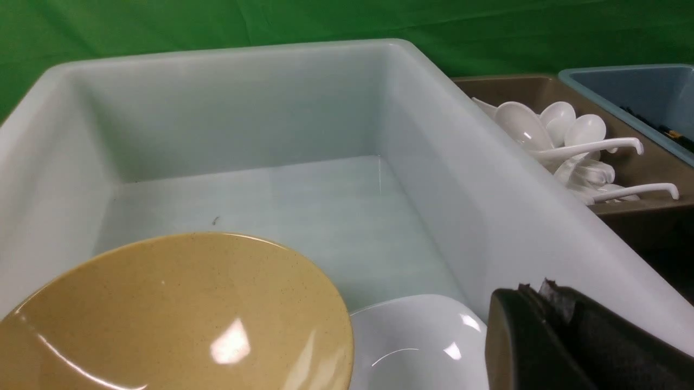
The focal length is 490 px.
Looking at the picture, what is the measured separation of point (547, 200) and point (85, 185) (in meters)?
0.444

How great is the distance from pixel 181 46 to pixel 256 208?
8.30 inches

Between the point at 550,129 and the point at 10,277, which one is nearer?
the point at 10,277

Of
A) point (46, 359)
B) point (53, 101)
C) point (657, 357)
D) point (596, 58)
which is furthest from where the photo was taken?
point (596, 58)

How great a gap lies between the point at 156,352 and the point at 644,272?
0.318m

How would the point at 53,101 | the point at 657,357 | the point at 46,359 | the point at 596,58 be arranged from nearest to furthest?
1. the point at 657,357
2. the point at 46,359
3. the point at 53,101
4. the point at 596,58

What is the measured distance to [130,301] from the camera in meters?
0.361

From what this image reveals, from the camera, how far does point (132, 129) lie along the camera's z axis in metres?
0.562

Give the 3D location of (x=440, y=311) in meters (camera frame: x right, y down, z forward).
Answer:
(0.070, 0.085, 0.375)

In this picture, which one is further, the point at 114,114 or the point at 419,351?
the point at 114,114

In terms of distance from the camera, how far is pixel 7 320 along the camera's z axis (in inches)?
11.93

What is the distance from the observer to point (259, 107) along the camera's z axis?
0.578m

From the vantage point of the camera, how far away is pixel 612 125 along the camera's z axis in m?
0.548

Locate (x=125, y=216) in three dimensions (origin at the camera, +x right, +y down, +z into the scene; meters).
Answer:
(-0.243, 0.017, 0.535)

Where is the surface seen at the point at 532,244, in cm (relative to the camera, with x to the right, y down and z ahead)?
(12.6, 3.0, 33.7)

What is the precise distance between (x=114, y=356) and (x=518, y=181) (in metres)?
0.309

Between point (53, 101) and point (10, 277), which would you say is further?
point (53, 101)

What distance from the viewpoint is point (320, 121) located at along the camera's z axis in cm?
60.2

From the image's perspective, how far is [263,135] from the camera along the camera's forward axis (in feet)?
1.957

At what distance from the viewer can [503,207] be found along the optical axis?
367 mm

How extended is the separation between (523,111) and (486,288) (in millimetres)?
232

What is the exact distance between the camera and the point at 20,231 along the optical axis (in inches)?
14.87

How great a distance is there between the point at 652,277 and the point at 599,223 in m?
0.046
